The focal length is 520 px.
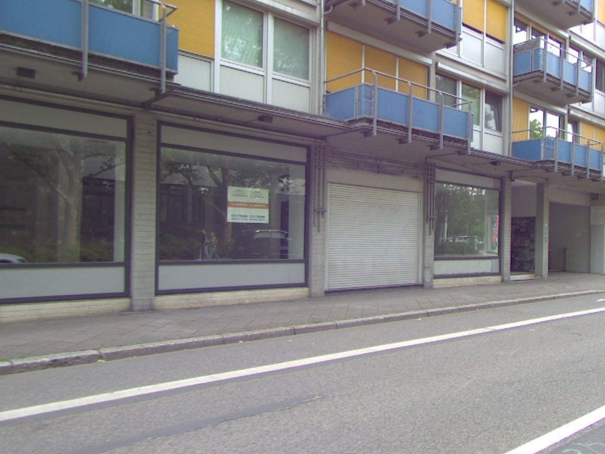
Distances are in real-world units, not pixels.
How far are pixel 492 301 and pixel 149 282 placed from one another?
781 centimetres

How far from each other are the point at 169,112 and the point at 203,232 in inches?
265

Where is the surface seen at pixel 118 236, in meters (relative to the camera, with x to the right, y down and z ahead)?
(-3.31, 0.17, 9.47)

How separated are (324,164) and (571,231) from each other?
1565 centimetres

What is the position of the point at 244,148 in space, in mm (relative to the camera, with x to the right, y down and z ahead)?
(-1193, -1546, 10762)

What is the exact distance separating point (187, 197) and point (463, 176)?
865cm

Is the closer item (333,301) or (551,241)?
(333,301)

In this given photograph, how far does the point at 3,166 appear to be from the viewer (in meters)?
17.6

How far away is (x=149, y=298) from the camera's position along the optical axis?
9.47 metres

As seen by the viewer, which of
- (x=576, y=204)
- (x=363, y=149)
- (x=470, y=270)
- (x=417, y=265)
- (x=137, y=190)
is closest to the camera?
(x=137, y=190)

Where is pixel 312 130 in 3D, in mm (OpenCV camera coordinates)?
(240, -2067, 11498)

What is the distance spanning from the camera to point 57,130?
8.63 meters

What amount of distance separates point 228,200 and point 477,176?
881 cm

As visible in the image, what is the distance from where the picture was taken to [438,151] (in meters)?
14.1

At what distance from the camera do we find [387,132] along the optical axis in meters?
11.4

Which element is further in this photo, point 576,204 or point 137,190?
point 576,204

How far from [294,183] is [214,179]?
14.8 feet

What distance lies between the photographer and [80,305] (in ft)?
29.0

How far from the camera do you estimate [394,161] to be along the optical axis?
13.6m

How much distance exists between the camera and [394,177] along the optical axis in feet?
44.6

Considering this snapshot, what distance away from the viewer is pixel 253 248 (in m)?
13.9

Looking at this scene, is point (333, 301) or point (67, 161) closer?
point (333, 301)

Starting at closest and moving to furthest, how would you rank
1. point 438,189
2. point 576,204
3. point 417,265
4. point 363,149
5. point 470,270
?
point 363,149, point 417,265, point 470,270, point 438,189, point 576,204
